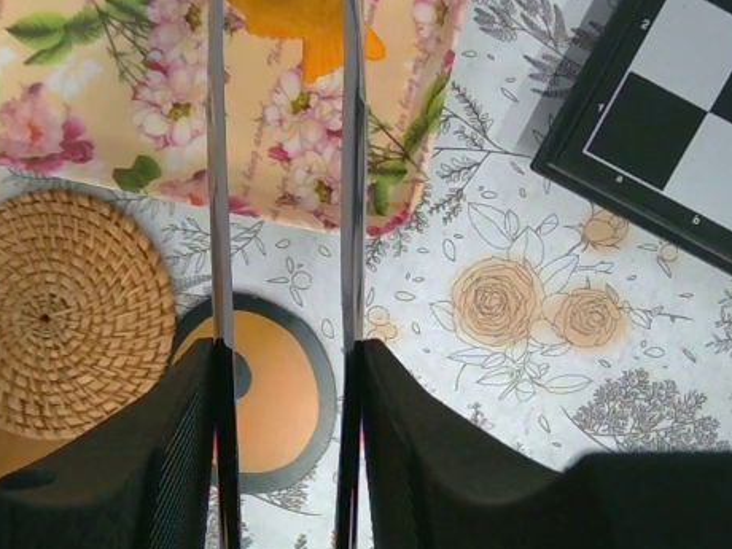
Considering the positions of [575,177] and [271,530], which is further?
[271,530]

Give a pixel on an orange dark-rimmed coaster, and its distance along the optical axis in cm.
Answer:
[287, 398], 30.4 cm

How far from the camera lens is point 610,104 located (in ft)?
0.90

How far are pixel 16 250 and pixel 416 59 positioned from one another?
187 millimetres

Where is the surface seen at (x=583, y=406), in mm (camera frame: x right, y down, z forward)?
(95, 58, 314)

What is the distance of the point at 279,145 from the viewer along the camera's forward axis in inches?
11.23

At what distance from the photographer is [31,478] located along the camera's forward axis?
7.0 centimetres

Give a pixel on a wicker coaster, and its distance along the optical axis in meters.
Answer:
(51, 312), 0.282 meters

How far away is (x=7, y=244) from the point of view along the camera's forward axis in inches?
10.96

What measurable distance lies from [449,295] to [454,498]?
24.0 centimetres

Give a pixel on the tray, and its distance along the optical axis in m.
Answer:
[89, 48], 0.274 m

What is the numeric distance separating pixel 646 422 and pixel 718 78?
14.8cm

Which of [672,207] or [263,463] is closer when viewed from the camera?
[672,207]

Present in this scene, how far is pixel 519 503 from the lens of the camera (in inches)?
1.81

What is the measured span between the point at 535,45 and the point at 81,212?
20.3cm

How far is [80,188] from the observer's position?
286 millimetres

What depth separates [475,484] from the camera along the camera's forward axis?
2.85 inches

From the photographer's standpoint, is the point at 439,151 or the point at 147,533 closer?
the point at 147,533

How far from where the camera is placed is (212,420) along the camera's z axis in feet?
0.41

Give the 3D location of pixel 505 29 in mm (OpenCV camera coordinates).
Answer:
(57, -102, 288)
